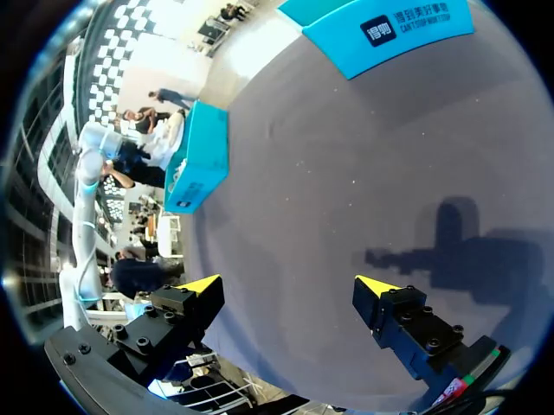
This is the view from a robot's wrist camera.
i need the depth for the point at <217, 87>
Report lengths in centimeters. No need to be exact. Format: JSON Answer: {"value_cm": 323}
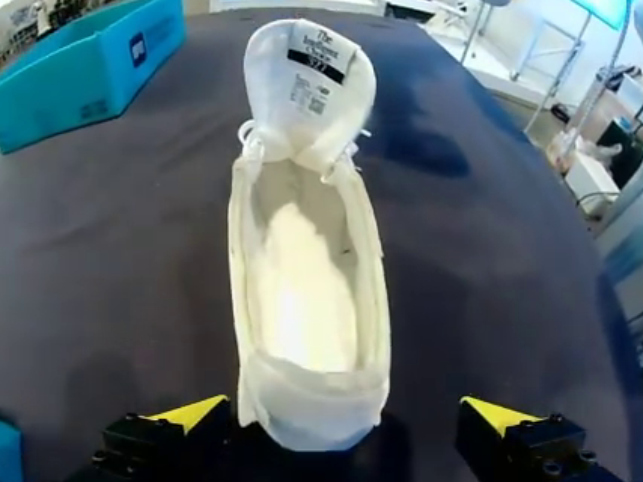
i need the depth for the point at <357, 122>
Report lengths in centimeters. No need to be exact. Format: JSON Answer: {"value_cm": 16}
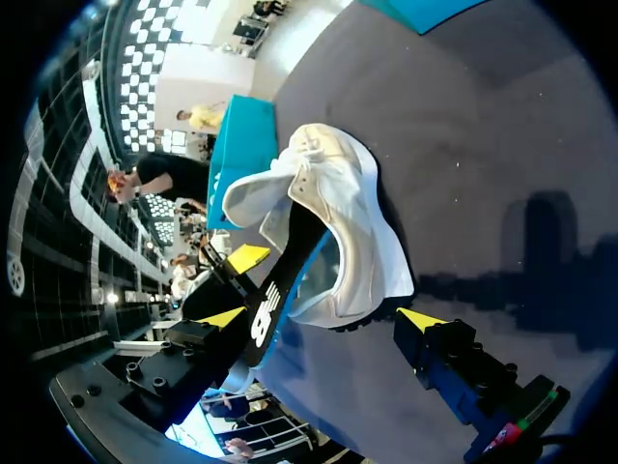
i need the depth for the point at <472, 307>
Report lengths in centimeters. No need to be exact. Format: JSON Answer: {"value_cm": 14}
